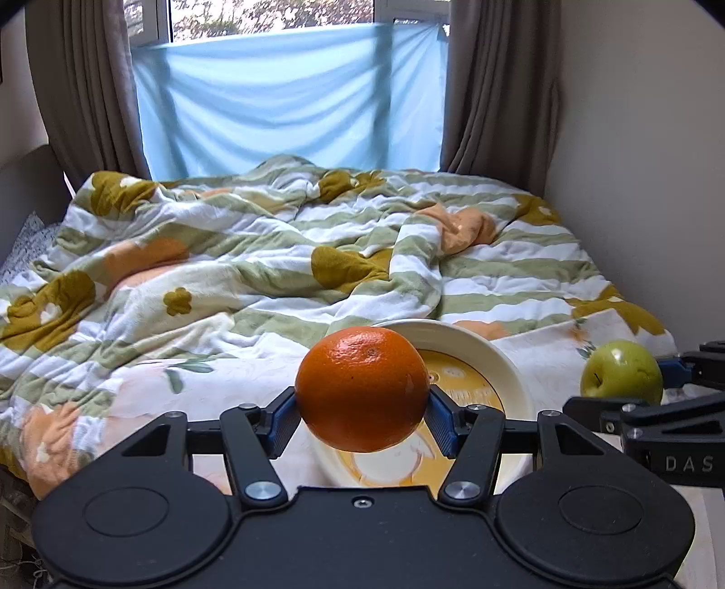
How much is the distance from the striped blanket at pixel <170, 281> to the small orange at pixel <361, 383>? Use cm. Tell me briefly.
Roughly 66.7cm in a straight line.
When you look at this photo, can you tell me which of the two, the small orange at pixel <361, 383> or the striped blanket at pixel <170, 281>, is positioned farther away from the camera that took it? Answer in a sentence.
The striped blanket lies farther out.
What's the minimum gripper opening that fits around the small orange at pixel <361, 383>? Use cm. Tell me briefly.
roughly 5.0cm
